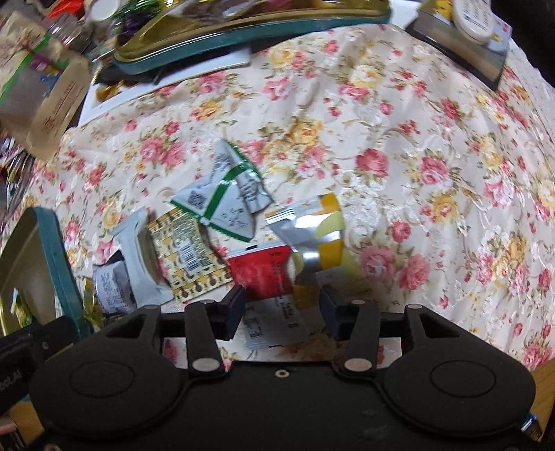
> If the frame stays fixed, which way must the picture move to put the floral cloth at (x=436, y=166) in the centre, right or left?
left
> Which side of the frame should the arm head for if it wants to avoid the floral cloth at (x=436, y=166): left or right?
left
